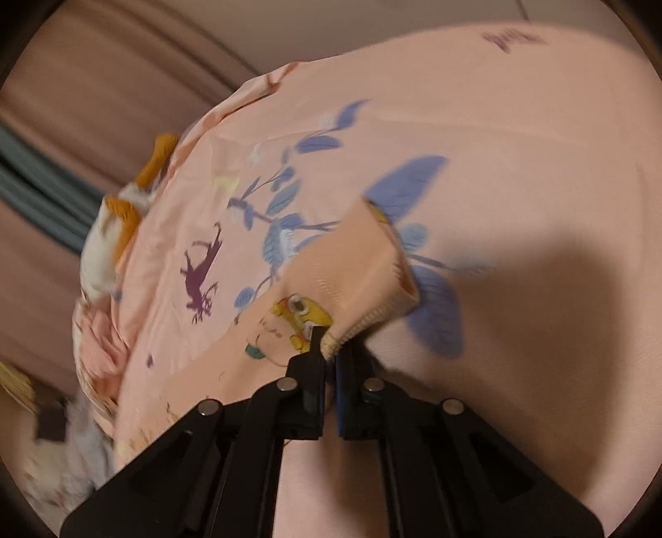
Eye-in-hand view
(1) What distance separates pixel (505, 126) from the camera?
Solution: It's 11.4 centimeters away.
(2) From the camera, how far is pixel (518, 347)?
Solution: Close to 7.8 centimeters.
(3) Find the depth of pixel (419, 481).
Solution: 4.0 centimeters from the camera.
(4) depth of pixel (272, 402)
Solution: Estimated at 6.5 centimeters.
(5) i need the depth for pixel (174, 114)
Solution: The depth is 87.0 centimeters.
